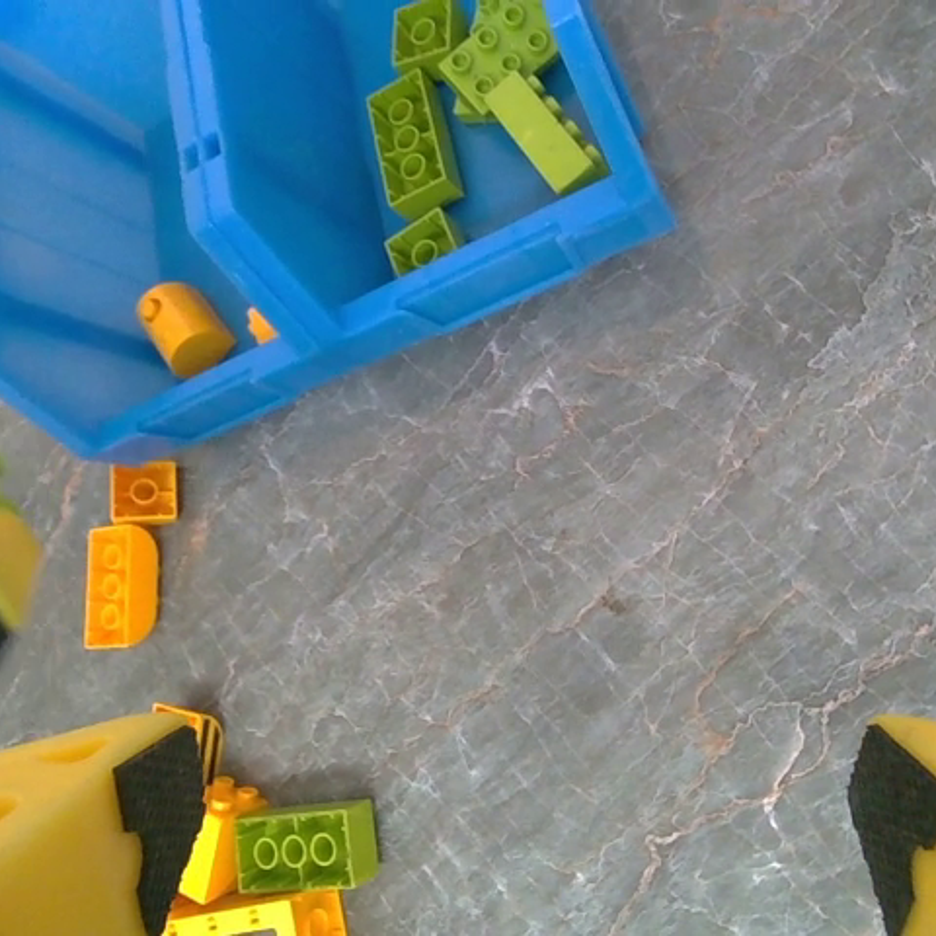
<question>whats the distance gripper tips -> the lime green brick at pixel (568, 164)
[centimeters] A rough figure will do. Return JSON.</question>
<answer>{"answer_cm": 27}</answer>
